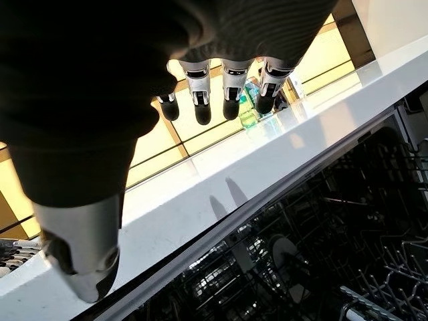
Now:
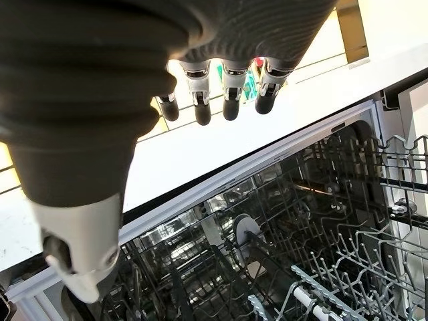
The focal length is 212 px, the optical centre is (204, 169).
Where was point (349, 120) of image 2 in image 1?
[374, 128]
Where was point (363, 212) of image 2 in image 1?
[404, 220]
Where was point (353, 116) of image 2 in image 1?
[377, 124]
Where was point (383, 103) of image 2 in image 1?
[405, 108]
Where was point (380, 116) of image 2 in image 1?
[404, 120]
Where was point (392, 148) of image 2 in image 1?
[424, 152]
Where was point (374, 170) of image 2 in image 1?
[409, 176]
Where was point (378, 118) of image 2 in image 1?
[403, 122]
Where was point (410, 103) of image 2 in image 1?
out of view
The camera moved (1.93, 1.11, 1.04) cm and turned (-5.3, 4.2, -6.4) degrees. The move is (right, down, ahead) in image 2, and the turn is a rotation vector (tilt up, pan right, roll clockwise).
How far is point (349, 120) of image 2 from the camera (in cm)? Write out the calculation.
In image 1: (374, 128)
Lens distortion: small
Corrected for the turn = (374, 128) rotated by (5.3, -4.2, 6.4) degrees = (357, 128)
Shift in x = 357 - 349 = 8 px, too small to triangulate
Depth by eye ≈ 35.3 cm
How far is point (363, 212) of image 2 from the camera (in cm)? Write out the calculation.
In image 1: (404, 220)
Lens distortion: small
Corrected for the turn = (404, 220) rotated by (5.3, -4.2, 6.4) degrees = (368, 216)
Shift in x = 368 - 363 = 5 px, too small to triangulate
Depth by eye ≈ 41.3 cm
